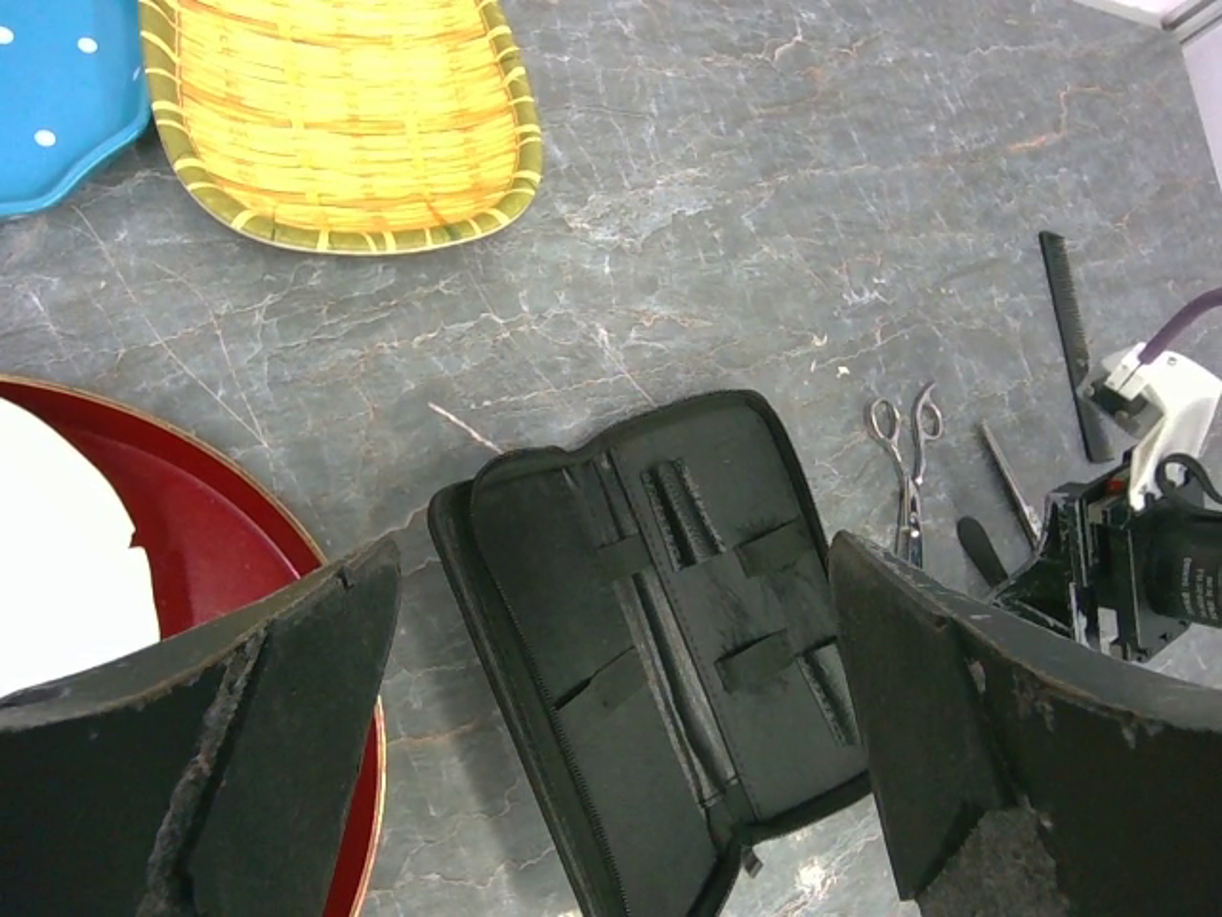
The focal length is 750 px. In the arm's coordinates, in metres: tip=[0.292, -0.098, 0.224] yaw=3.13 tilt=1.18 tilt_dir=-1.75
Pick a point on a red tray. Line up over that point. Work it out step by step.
Red tray: pixel (231, 554)
Going straight down, the gripper lands at: (465, 609)
Offset right in the picture ≈ -0.088 m
Offset up in the picture ≈ 0.022 m
Picture right, in the arm's axes = (cos(yaw), sin(yaw)) = (cos(3.13), sin(3.13)) = (-1.000, 0.012)
Picture up, in the arm's axes = (-sin(yaw), cos(yaw)) = (-0.012, -1.000)
Move = offset right × picture right + offset up × picture up = -0.088 × (-1.000, 0.012) + 0.022 × (-0.012, -1.000) = (0.088, -0.023) m
New position = tip + move = (0.292, -0.098) + (0.088, -0.023) = (0.380, -0.121) m
Distance to move = √(0.088² + (-0.023)²) = 0.091 m
Lined up already (within 0.02 m)? 0.091 ≥ 0.02, so no
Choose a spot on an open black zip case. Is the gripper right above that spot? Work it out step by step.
Open black zip case: pixel (669, 633)
Going straight down, the gripper lands at: (465, 609)
Offset right in the picture ≈ 0.111 m
Offset up in the picture ≈ -0.006 m
Picture right, in the arm's axes = (cos(yaw), sin(yaw)) = (cos(3.13), sin(3.13)) = (-1.000, 0.012)
Picture up, in the arm's axes = (-sin(yaw), cos(yaw)) = (-0.012, -1.000)
Move = offset right × picture right + offset up × picture up = 0.111 × (-1.000, 0.012) + (-0.006) × (-0.012, -1.000) = (-0.111, 0.007) m
New position = tip + move = (0.292, -0.098) + (-0.111, 0.007) = (0.181, -0.091) m
Distance to move = √((-0.111)² + 0.007²) = 0.111 m
Lined up (within 0.02 m)? 0.111 ≥ 0.02, so no
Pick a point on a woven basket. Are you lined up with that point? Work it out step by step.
Woven basket: pixel (346, 115)
Going straight down, the gripper lands at: (465, 609)
Offset right in the picture ≈ -0.064 m
Offset up in the picture ≈ 0.237 m
Picture right, in the arm's axes = (cos(yaw), sin(yaw)) = (cos(3.13), sin(3.13)) = (-1.000, 0.012)
Picture up, in the arm's axes = (-sin(yaw), cos(yaw)) = (-0.012, -1.000)
Move = offset right × picture right + offset up × picture up = -0.064 × (-1.000, 0.012) + 0.237 × (-0.012, -1.000) = (0.061, -0.238) m
New position = tip + move = (0.292, -0.098) + (0.061, -0.238) = (0.353, -0.336) m
Distance to move = √(0.061² + (-0.238)²) = 0.246 m
Lined up (within 0.02 m)? 0.246 ≥ 0.02, so no
